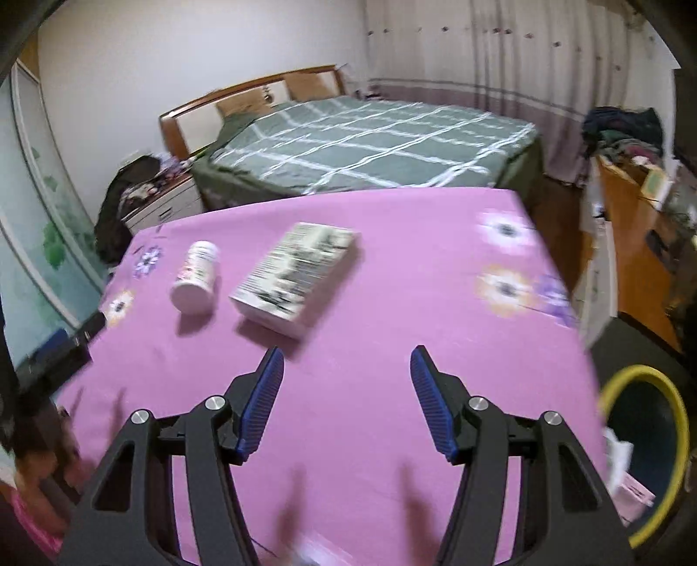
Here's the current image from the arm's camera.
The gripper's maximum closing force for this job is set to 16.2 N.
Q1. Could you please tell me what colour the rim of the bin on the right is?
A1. Yellow

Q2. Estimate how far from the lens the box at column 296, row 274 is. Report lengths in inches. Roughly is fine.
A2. Approximately 9 in.

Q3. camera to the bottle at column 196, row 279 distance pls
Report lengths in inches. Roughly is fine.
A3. Approximately 9 in.

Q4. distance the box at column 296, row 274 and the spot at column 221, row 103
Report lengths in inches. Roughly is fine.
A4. Approximately 90 in.

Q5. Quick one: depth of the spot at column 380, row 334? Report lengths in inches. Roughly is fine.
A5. Approximately 8 in.

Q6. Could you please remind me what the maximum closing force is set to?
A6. 16.2 N

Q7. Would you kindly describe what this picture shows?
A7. A gripper is held over a flowered cloth with a white bottle and a printed box on it, in a bedroom with a bed, curtains and a desk in the background.

